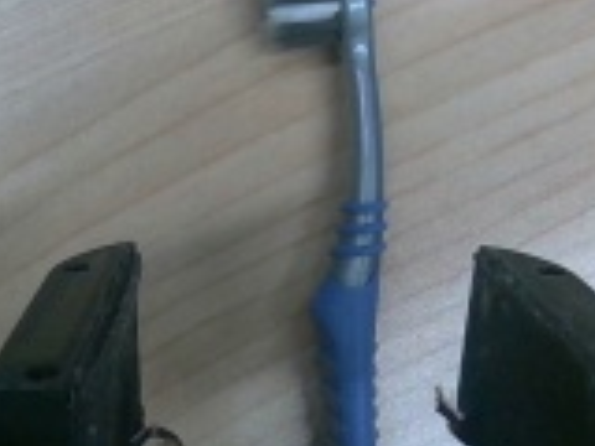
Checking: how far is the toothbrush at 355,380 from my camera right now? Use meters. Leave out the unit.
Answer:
0.134
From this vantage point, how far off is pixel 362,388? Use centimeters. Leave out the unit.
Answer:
13.4
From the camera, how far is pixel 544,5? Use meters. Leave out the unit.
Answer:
0.150
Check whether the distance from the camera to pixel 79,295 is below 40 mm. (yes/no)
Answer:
No.
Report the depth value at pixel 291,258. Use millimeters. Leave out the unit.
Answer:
141
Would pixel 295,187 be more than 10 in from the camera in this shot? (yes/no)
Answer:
No.
